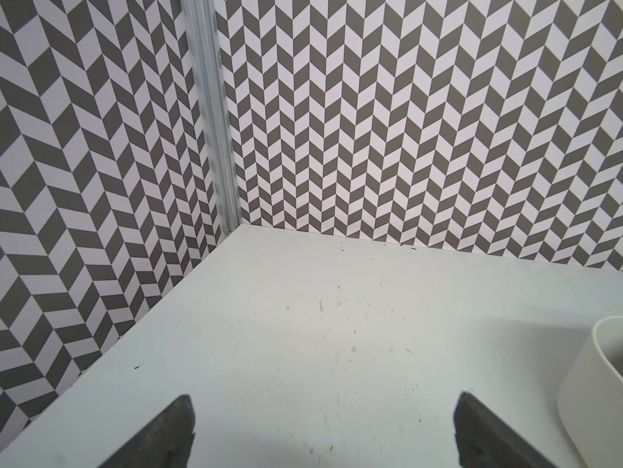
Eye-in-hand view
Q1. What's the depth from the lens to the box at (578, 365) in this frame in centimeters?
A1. Approximately 20.3 centimeters.

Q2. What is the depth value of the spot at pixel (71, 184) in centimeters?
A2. Approximately 25.9 centimeters.

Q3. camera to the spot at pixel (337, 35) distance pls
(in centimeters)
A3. Approximately 38.5 centimeters.

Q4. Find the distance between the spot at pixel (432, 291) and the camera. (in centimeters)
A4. Approximately 35.9 centimeters.

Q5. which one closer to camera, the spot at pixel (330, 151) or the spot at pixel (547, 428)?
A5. The spot at pixel (547, 428).

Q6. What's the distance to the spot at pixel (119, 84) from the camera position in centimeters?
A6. Approximately 30.2 centimeters.

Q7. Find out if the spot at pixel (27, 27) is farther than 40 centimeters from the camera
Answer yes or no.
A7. No.

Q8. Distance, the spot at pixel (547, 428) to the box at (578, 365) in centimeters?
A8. Approximately 5.5 centimeters.

